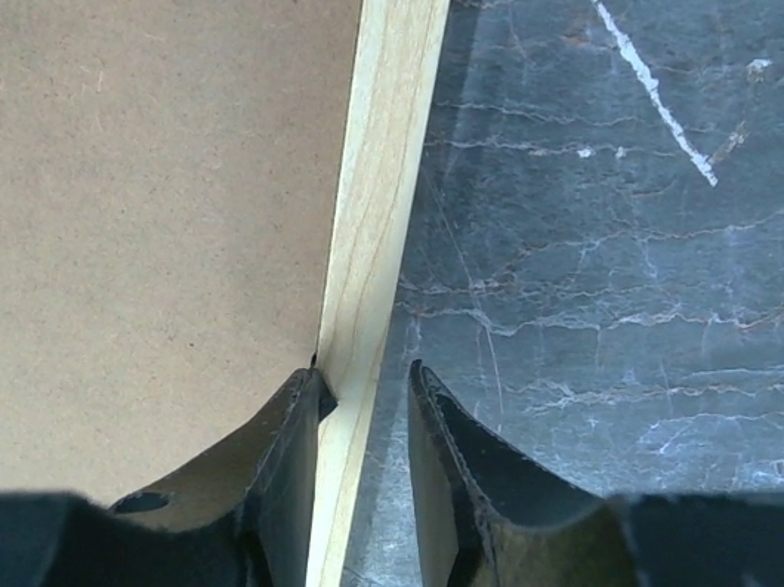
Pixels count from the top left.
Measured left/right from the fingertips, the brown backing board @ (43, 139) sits 7 cm to the left.
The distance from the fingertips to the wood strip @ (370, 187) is 4 cm.
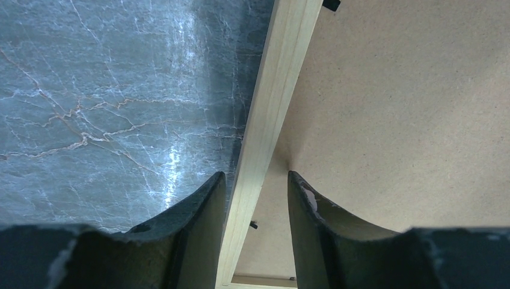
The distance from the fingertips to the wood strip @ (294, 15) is 9 cm.
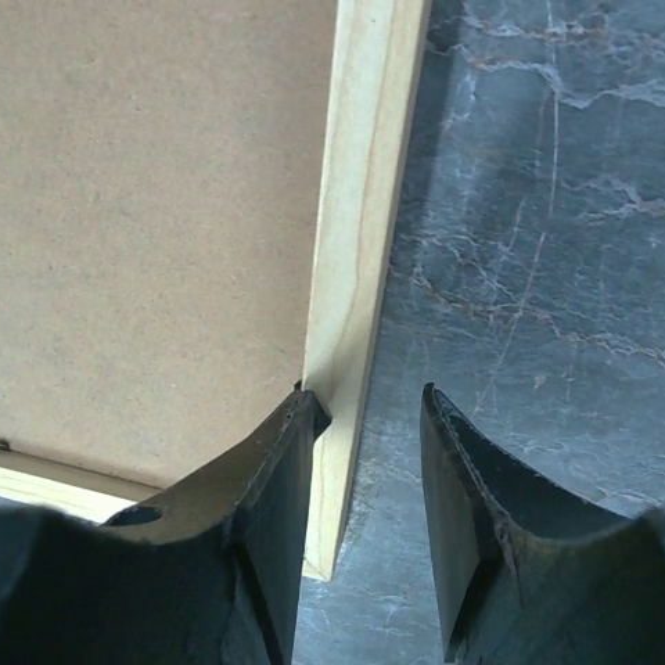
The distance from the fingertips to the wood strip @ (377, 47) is 8 cm.
